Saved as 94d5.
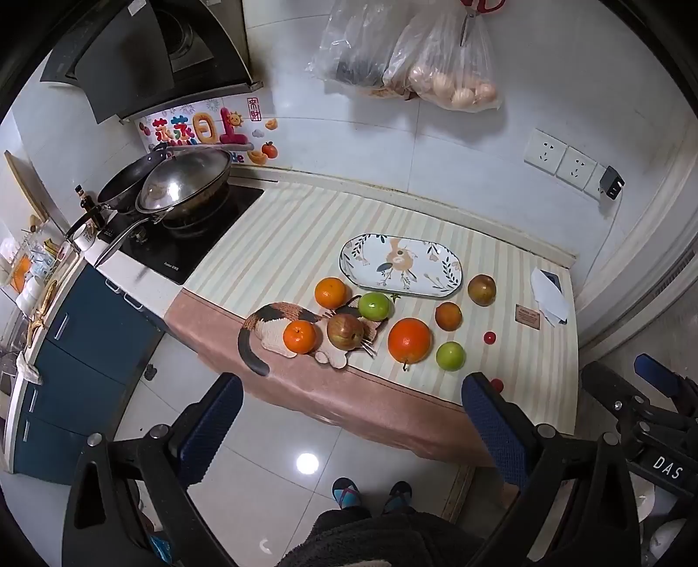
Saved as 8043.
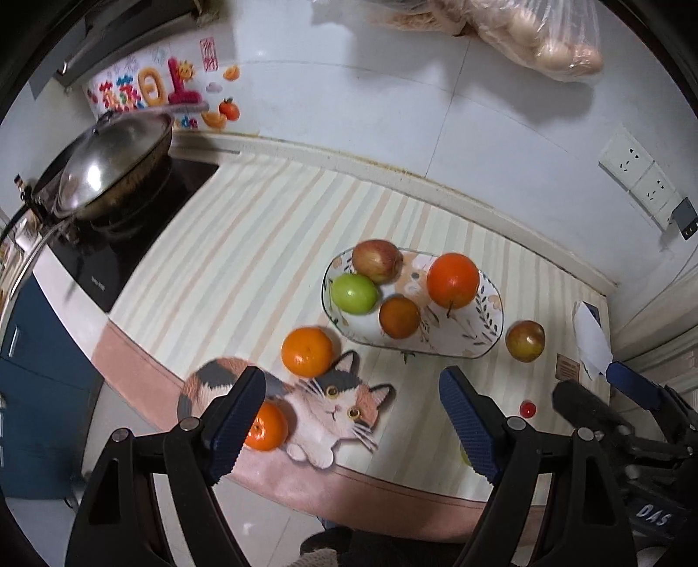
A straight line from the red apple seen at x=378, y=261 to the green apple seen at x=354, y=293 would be 0.052 metres long.
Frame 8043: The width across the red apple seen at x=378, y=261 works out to 0.070 metres.
